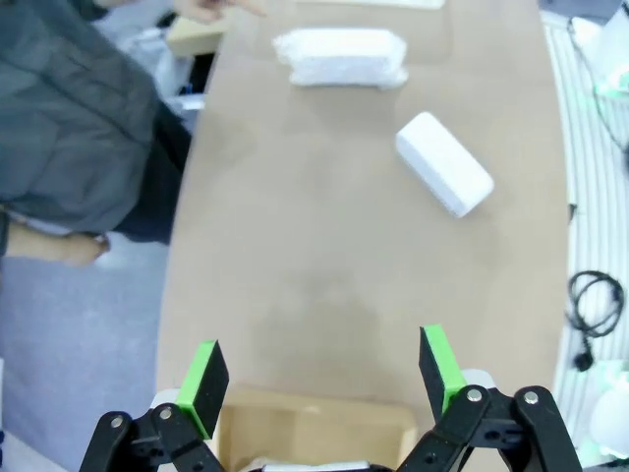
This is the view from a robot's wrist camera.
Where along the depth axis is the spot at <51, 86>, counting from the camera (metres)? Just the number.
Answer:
0.400
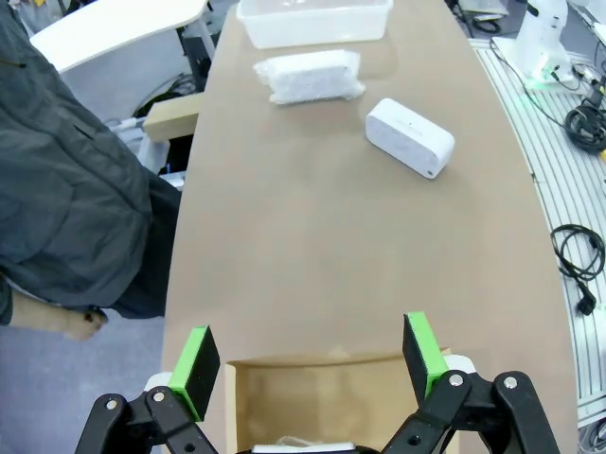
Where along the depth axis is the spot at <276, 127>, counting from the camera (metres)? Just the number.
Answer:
0.593
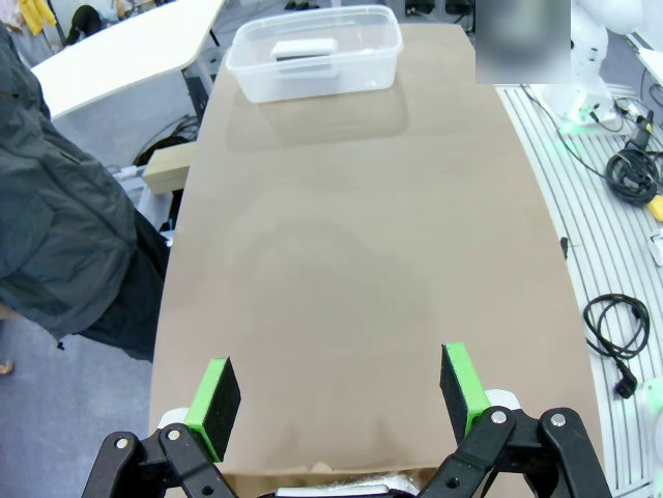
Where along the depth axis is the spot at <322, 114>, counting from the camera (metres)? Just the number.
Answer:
0.669
